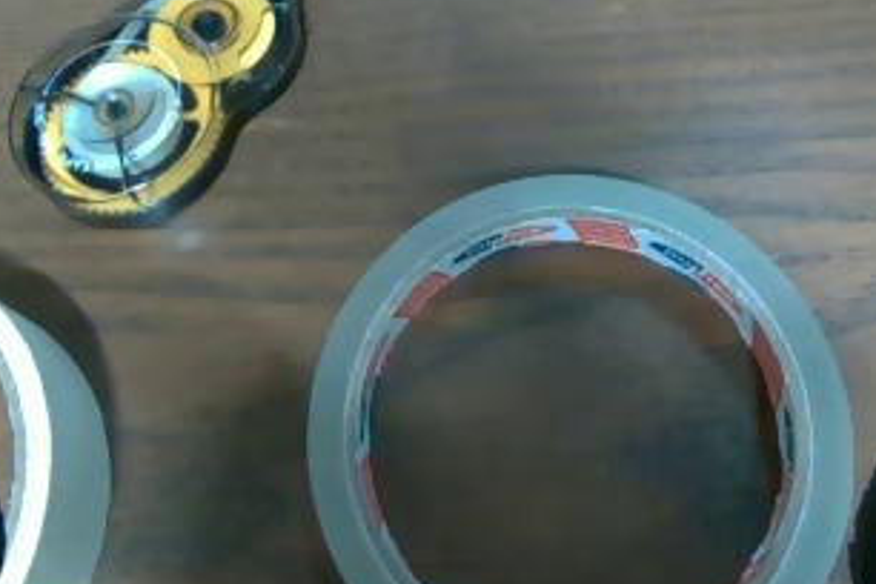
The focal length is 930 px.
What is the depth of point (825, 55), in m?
0.201
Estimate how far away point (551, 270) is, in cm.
18.7
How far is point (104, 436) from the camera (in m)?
0.181
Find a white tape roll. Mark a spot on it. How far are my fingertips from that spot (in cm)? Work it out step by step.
Where the fingertips would meet: at (409, 502), depth ≈ 9.5 cm
White tape roll: at (562, 210), depth ≈ 18.0 cm
Ahead = object depth − fingertip depth = 18.0 − 9.5 = 8.5 cm
Right of the fingertips ≈ 2.9 cm
Down from the fingertips ≈ -2.7 cm
Straight-line distance = √(ahead² + right² + down²) = √(8.5² + 2.9² + (-2.7)²) = 9.4 cm
